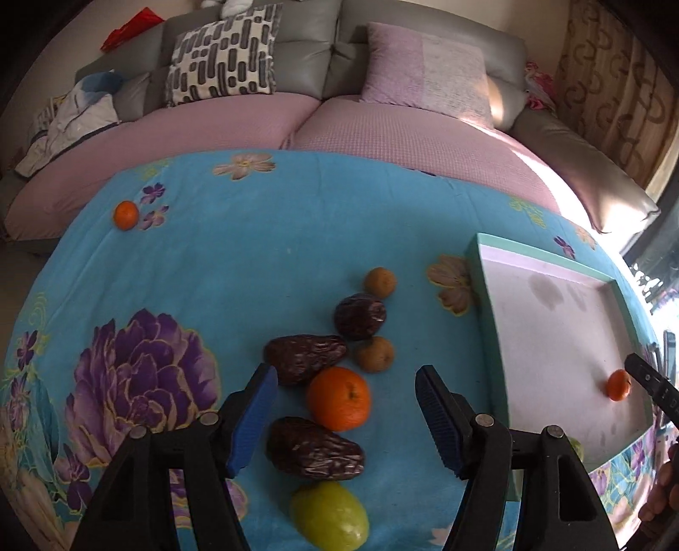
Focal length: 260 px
Turn the image a quarter turn counterclockwise. Which of the small brown fruit at <374, 354> or the green fruit at <329, 515> would then be further right?

the green fruit

Assuming identical actual sizes, which would cover more pixels: the small brown fruit at <374, 354> or the green fruit at <329, 515>?

the green fruit

Suppose the small brown fruit at <374, 354> and the green fruit at <329, 515> were aligned directly in front of the lens, one behind the other. Which would be hidden, the green fruit at <329, 515> or the small brown fruit at <374, 354>?

the small brown fruit

If a horizontal line swept down the image from its top edge, which would it touch first, the small brown fruit at <374, 354> or the green fruit at <329, 515>?

the small brown fruit

